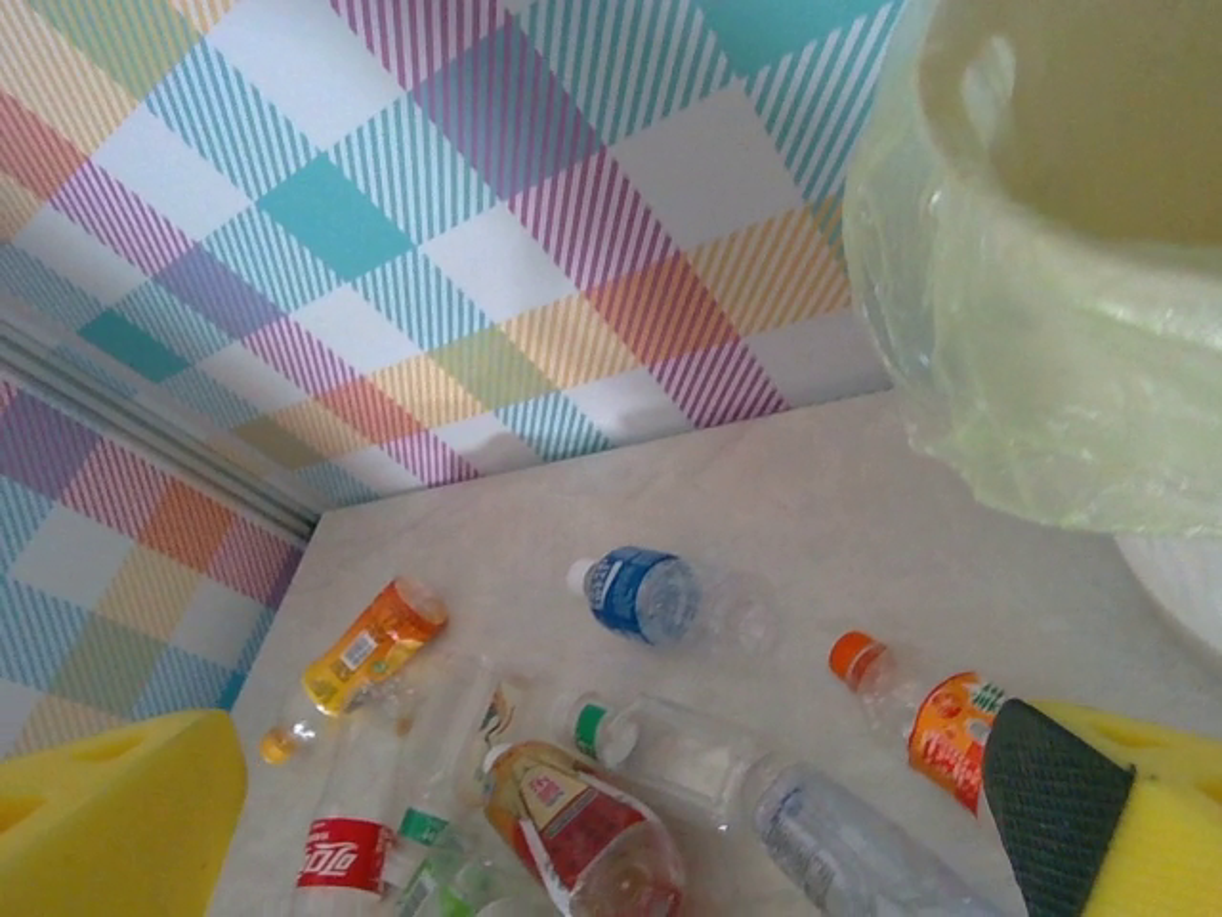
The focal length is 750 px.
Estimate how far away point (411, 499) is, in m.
0.854
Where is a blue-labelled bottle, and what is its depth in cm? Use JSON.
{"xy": [659, 600], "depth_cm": 50.6}
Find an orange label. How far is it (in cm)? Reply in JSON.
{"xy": [951, 725], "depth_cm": 34.6}
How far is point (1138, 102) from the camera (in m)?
0.286
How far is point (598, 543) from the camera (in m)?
0.635
